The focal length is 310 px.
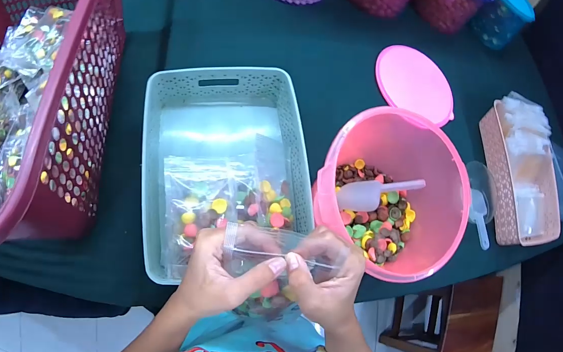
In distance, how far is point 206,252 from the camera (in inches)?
9.23

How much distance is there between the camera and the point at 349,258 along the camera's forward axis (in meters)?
0.238

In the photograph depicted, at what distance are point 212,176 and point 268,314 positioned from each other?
0.206 meters

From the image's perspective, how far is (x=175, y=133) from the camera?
487 millimetres

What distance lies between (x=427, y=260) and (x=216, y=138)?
0.387 meters

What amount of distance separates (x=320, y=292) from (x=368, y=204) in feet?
0.813

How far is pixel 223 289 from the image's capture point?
0.730ft

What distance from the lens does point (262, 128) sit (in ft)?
1.707

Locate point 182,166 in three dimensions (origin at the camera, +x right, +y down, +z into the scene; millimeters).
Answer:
(-135, -12, 411)

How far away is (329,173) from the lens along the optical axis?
0.336 metres

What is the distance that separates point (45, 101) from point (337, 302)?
0.963ft

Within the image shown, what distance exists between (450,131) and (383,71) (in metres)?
0.196

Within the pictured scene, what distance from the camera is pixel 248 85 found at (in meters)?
0.504

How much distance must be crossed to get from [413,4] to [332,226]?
0.669m

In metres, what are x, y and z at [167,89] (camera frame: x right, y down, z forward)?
(-0.184, -0.142, 0.469)

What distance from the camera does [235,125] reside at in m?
0.512

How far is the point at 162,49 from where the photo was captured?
0.548 meters

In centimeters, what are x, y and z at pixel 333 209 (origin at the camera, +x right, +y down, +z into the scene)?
(5.7, 3.6, 32.8)
